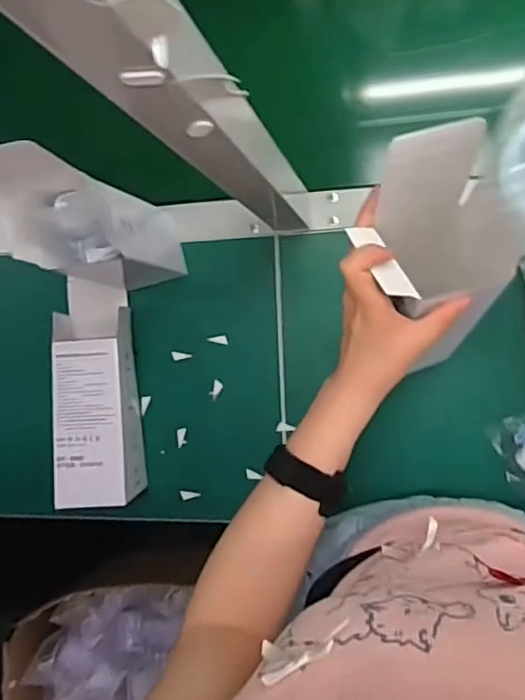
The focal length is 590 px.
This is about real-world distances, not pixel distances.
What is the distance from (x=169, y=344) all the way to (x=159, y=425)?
8.8 centimetres

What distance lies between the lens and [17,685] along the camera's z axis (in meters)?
1.10

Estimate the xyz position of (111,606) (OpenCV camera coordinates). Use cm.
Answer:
(-25.8, 43.7, 107.7)

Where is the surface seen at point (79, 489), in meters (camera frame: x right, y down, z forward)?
(-0.177, 0.132, 0.596)

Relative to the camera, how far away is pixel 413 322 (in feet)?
1.37

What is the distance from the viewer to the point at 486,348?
0.57 m

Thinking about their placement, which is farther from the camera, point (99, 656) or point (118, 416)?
point (99, 656)

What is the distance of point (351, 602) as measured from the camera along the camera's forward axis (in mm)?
302

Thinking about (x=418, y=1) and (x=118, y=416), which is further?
(x=418, y=1)

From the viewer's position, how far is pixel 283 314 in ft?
2.03

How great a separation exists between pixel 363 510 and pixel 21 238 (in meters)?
0.38

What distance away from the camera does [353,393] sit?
432 millimetres

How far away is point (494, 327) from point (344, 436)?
227mm

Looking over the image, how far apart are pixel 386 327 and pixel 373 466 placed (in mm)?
224

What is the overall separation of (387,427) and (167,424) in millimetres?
233

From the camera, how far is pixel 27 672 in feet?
3.64

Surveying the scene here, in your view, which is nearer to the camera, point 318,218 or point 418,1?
point 318,218

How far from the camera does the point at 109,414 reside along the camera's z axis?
58.7 centimetres

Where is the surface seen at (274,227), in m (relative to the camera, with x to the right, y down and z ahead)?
(0.013, -0.131, 0.614)

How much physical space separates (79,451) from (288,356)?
227 mm

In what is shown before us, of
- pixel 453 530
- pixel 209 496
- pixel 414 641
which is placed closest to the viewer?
pixel 414 641

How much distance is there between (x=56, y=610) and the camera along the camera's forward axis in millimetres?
1120

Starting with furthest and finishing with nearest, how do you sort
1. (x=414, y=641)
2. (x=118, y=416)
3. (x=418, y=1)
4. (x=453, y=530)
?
1. (x=418, y=1)
2. (x=118, y=416)
3. (x=453, y=530)
4. (x=414, y=641)
